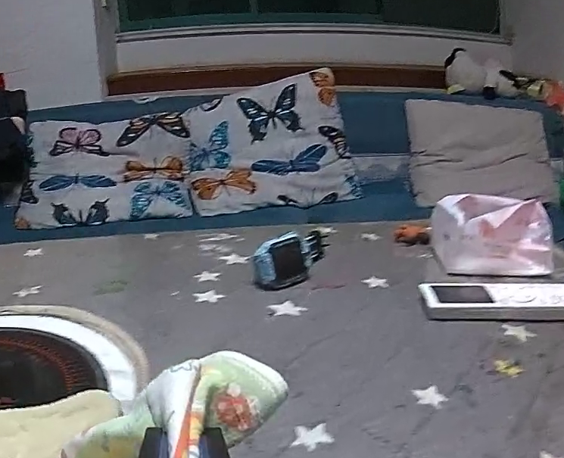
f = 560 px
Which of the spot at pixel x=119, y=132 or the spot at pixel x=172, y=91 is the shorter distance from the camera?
spot at pixel x=119, y=132
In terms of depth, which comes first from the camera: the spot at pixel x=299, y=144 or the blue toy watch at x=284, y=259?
blue toy watch at x=284, y=259
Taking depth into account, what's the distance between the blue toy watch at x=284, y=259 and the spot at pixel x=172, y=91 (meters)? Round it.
1.9
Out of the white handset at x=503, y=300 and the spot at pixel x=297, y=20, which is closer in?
white handset at x=503, y=300
